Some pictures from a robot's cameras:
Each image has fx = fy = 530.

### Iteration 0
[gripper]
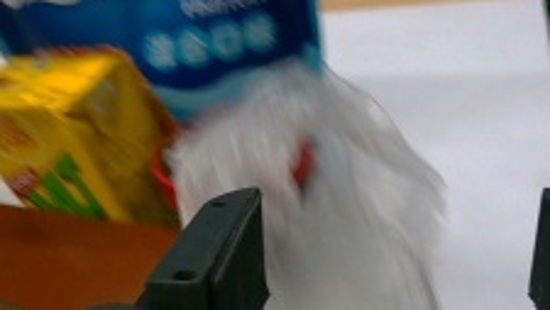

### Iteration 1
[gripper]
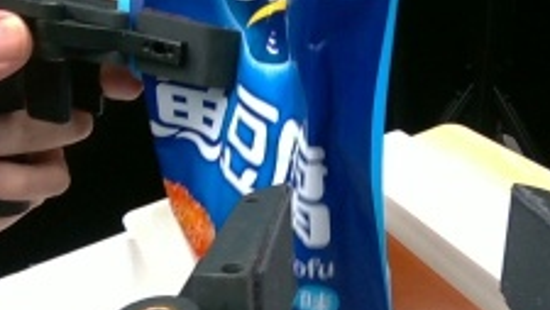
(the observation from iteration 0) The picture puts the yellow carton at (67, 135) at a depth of 22 cm.

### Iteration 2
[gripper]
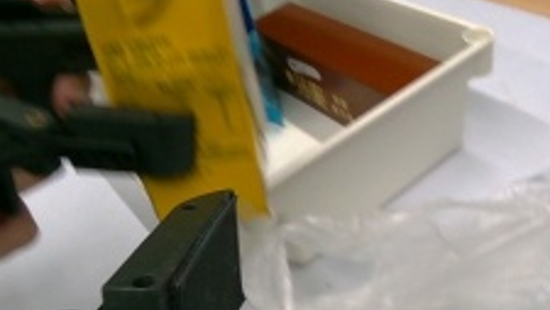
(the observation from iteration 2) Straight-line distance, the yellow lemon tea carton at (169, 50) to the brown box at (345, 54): 23 cm.
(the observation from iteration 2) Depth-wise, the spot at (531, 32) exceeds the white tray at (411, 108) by 15 cm.

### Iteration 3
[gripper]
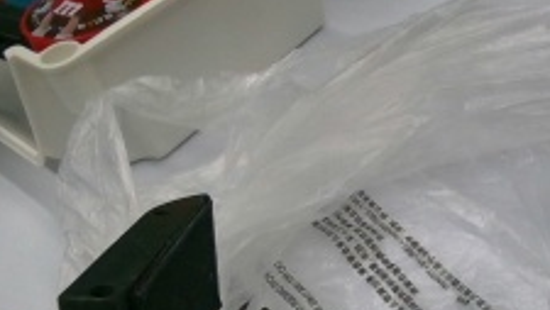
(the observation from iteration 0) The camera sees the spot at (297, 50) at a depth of 25 cm.
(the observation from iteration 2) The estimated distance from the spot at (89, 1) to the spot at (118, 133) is 4 cm.
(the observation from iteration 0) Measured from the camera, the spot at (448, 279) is 23 cm away.
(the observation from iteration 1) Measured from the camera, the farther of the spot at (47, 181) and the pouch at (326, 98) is the spot at (47, 181).
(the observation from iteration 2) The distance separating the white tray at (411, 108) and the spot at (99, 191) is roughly 25 cm.
